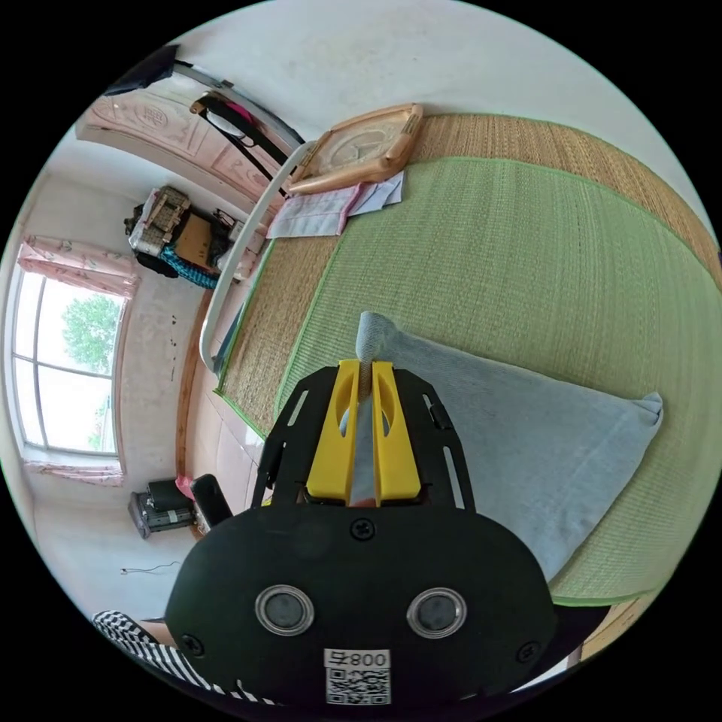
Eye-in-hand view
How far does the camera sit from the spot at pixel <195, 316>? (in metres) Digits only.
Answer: 2.580
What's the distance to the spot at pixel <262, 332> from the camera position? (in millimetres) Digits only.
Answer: 617
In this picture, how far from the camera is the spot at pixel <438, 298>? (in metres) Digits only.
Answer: 0.371
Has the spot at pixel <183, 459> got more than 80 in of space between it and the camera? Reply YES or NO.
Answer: YES
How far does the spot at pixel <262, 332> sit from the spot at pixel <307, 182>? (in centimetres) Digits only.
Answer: 53.4
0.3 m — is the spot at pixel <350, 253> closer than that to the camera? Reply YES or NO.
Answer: NO
